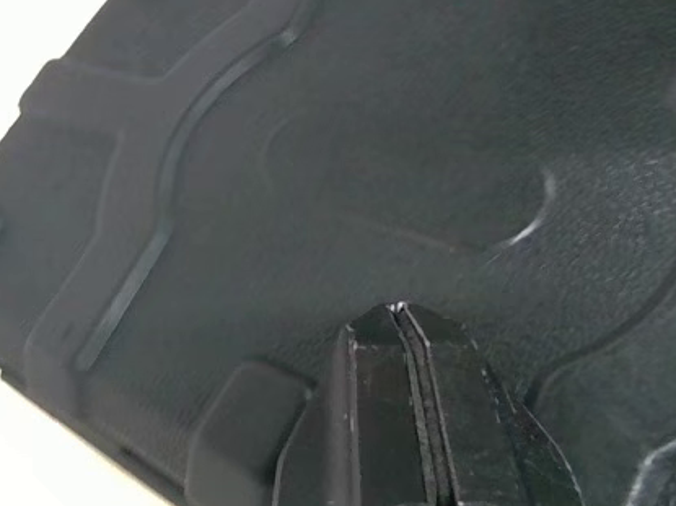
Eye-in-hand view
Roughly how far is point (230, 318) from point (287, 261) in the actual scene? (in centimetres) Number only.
1.7
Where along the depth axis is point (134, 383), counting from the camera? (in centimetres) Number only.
13.9
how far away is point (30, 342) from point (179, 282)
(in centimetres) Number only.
4.2
